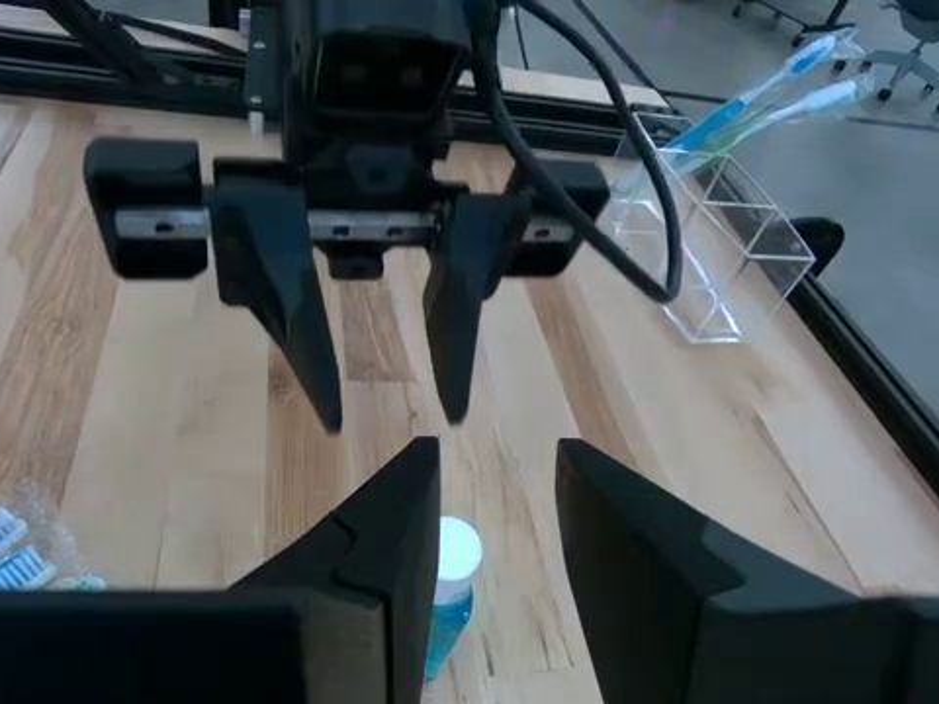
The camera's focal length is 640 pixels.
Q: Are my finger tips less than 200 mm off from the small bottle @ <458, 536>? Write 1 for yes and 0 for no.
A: 1
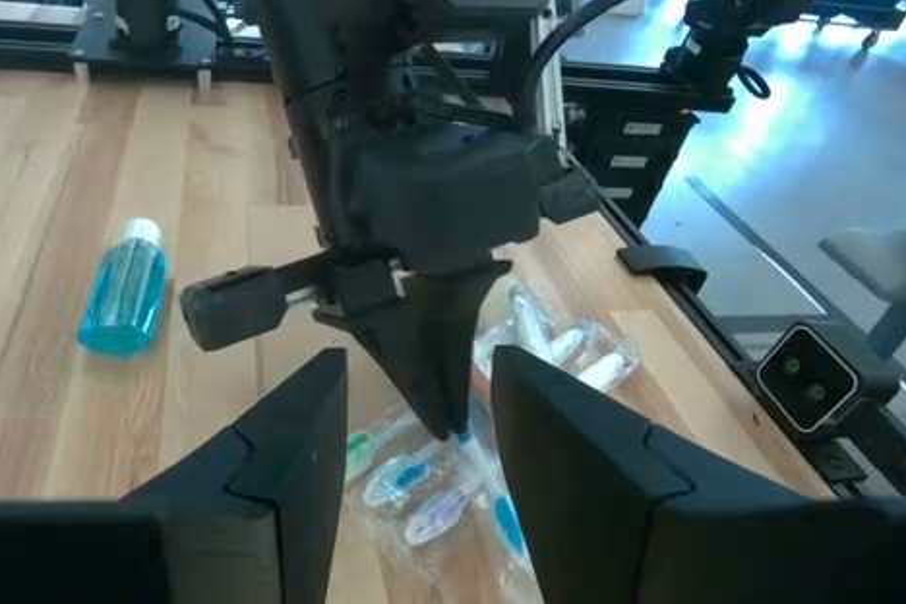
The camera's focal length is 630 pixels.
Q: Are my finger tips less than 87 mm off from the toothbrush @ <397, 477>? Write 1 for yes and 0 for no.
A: 0
